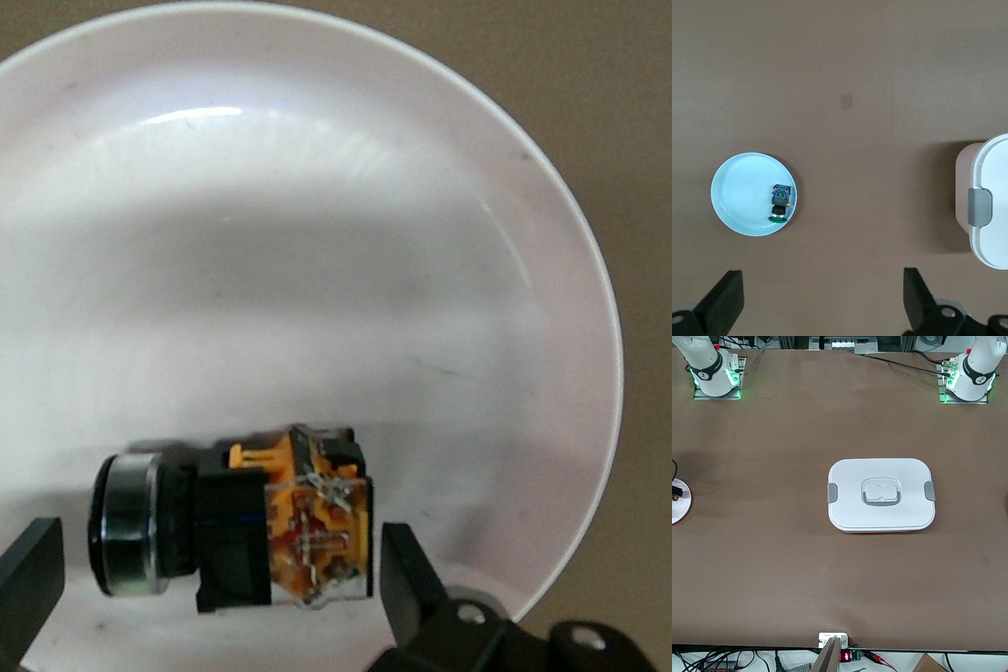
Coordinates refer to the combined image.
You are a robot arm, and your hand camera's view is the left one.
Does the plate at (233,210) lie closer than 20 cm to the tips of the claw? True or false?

true

